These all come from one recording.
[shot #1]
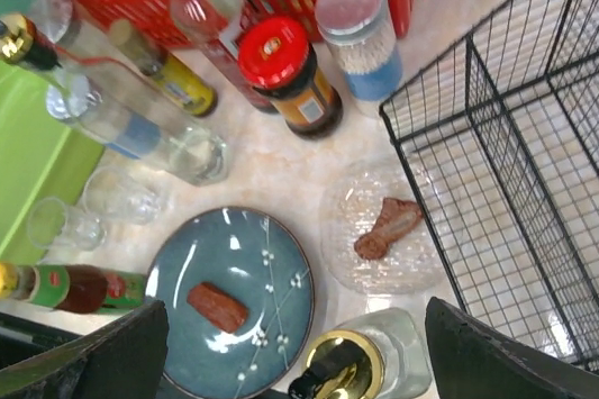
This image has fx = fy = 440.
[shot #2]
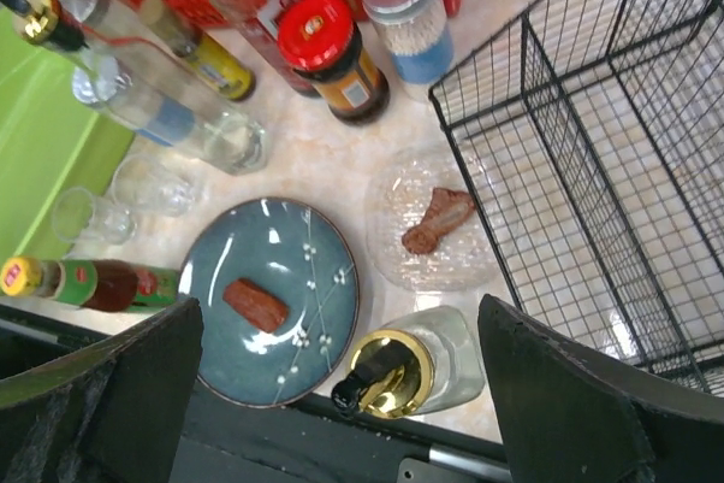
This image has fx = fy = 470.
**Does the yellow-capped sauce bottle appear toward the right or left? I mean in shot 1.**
left

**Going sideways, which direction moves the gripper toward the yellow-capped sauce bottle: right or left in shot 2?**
left

